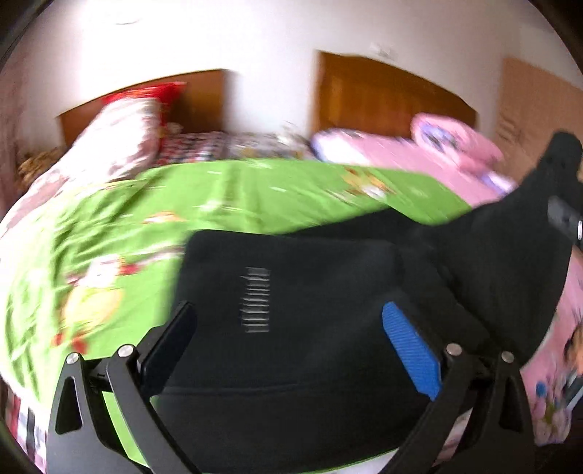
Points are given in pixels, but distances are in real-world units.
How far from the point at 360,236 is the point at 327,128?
1.343 m

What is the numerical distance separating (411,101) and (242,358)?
6.228ft

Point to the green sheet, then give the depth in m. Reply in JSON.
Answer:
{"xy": [219, 197], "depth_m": 0.350}

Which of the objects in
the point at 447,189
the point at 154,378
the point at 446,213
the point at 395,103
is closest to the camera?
the point at 154,378

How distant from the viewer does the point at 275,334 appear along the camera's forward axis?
0.510ft

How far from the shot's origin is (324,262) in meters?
0.204

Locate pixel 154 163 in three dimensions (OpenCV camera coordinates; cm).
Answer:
(-65.5, -37.0, 89.9)

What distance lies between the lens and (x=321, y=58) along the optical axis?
1101 millimetres

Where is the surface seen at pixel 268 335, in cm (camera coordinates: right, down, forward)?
(-1.6, 6.9, 15.5)

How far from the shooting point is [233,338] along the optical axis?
15.1cm

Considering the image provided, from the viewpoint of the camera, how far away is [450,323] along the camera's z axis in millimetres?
152

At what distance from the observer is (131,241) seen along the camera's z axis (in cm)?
24.8

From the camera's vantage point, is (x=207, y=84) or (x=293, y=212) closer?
(x=293, y=212)

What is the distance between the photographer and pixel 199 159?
0.973 m

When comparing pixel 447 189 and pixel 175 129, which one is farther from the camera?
pixel 175 129

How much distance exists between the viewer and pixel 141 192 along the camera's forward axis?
0.354 m

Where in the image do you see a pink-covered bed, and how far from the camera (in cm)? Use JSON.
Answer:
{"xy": [419, 153], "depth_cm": 119.1}

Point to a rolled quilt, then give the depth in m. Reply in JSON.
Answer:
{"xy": [456, 142], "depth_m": 1.045}

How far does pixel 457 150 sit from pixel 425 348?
153.7cm

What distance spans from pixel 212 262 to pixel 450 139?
157.2 cm

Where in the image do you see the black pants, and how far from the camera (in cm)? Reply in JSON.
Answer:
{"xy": [328, 263], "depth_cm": 20.3}
